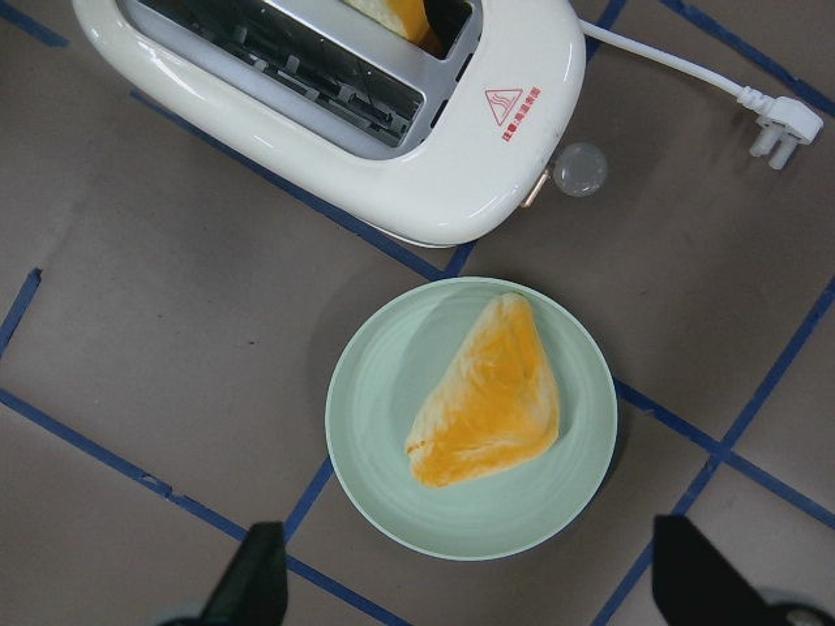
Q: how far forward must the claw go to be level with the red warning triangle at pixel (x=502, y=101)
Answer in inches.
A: About 4 in.
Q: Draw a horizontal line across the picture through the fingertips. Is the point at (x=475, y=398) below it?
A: No.
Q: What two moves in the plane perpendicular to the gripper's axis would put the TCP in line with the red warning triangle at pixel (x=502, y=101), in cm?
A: It's 2 cm to the right and 14 cm up.
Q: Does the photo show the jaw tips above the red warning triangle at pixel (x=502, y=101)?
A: No.
